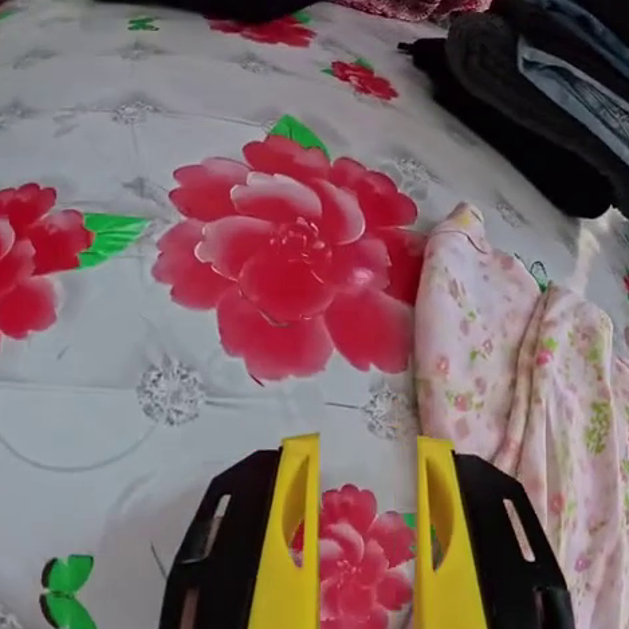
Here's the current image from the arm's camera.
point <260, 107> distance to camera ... 0.339 m
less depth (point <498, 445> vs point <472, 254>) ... Point <498, 445>
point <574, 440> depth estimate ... 0.233 m
